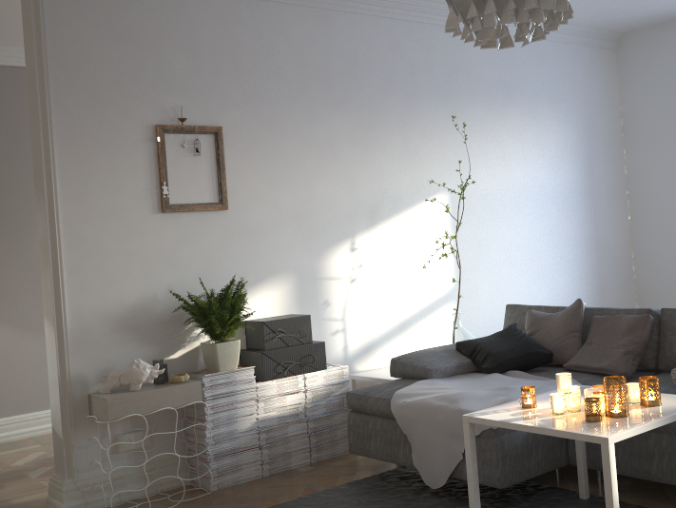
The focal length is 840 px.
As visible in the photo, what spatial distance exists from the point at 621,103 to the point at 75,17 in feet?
15.3

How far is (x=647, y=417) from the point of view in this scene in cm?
301

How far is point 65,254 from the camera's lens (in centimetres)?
421

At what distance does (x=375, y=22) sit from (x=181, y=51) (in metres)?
1.44

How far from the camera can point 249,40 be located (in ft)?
16.0

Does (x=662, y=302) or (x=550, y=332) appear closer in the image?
(x=550, y=332)

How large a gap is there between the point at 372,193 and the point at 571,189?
2.06 metres

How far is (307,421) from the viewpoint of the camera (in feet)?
15.6

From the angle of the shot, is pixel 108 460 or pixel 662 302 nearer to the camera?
pixel 108 460

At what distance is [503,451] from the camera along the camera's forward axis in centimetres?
368

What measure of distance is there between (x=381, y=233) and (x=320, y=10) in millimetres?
1447

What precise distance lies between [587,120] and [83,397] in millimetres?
4533

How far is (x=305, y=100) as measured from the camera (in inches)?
201

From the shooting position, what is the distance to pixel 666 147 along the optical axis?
6758 millimetres

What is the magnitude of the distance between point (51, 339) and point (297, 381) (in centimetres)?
130

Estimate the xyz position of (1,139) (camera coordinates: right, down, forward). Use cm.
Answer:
(-240, -82, 611)

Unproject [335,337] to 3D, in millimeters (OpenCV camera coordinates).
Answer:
(-16, 508, 5174)

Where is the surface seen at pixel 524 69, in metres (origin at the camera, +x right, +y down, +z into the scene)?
(1.42, -1.40, 6.34)

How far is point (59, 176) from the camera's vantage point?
420cm

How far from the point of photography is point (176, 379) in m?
4.26

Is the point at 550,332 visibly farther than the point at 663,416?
Yes

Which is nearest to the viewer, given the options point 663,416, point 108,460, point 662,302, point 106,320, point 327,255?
point 663,416

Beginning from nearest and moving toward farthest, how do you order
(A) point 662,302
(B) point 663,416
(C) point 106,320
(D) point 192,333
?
(B) point 663,416
(C) point 106,320
(D) point 192,333
(A) point 662,302
